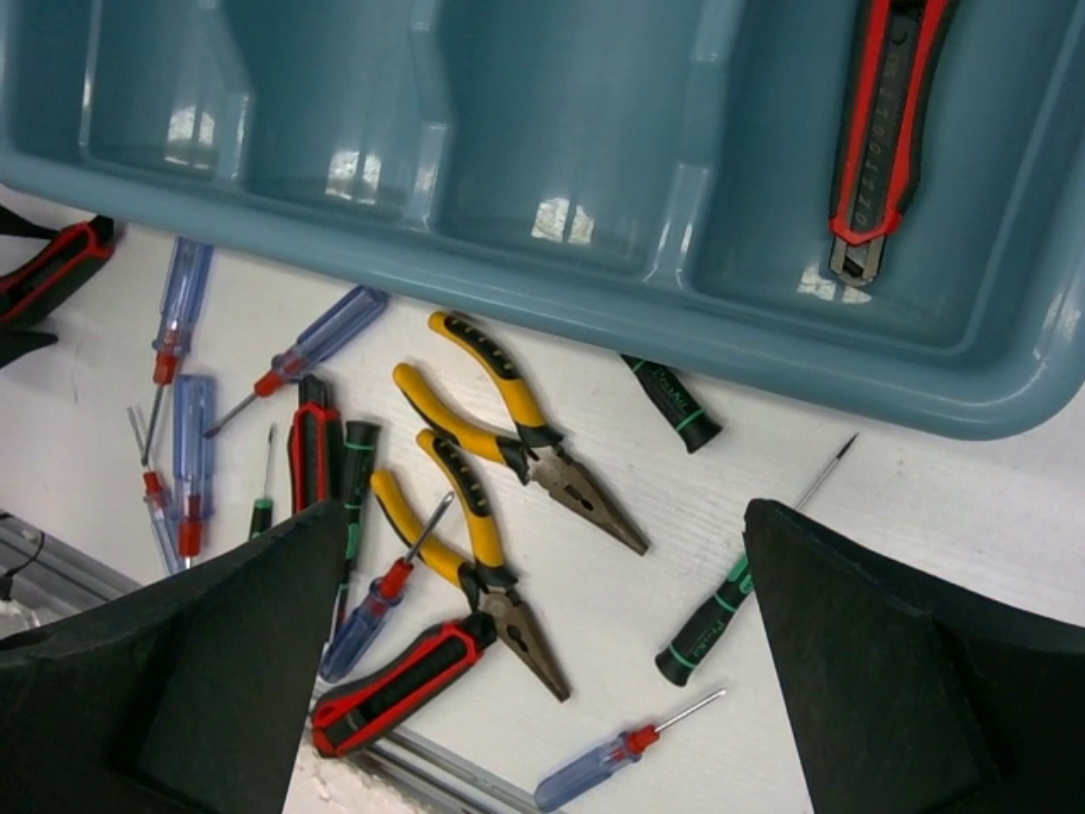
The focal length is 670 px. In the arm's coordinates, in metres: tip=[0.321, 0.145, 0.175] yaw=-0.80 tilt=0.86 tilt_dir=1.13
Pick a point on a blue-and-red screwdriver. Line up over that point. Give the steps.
Blue-and-red screwdriver: at (351, 314)
Where the gripper would land: (685, 442)
Error right in the picture ≈ -0.186 m
Error up in the picture ≈ 0.066 m
Picture right, in the arm's axes = (cos(yaw), sin(yaw)) = (cos(-0.80), sin(-0.80)) = (0.697, -0.717)
Picture up, in the arm's axes = (-sin(yaw), cos(yaw)) = (0.717, 0.697)
Move = error right × picture right + error up × picture up = -0.186 × (0.697, -0.717) + 0.066 × (0.717, 0.697) = (-0.082, 0.179) m
Target = tip + move = (0.321, 0.145) + (-0.082, 0.179) = (0.239, 0.324) m
Length of the move = √((-0.082)² + 0.179²) = 0.197 m
Lined up before moving (within 0.02 m)? 0.197 ≥ 0.02, so no
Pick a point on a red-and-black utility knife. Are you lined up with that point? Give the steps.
Red-and-black utility knife: at (899, 33)
Where the gripper would land: (685, 442)
Error right in the picture ≈ 0.086 m
Error up in the picture ≈ 0.163 m
Picture right, in the arm's axes = (cos(yaw), sin(yaw)) = (cos(-0.80), sin(-0.80)) = (0.697, -0.717)
Picture up, in the arm's axes = (-sin(yaw), cos(yaw)) = (0.717, 0.697)
Move = error right × picture right + error up × picture up = 0.086 × (0.697, -0.717) + 0.163 × (0.717, 0.697) = (0.177, 0.052) m
Target = tip + move = (0.321, 0.145) + (0.177, 0.052) = (0.498, 0.197) m
Length of the move = √(0.177² + 0.052²) = 0.184 m
Lined up (within 0.02 m)? 0.184 ≥ 0.02, so no
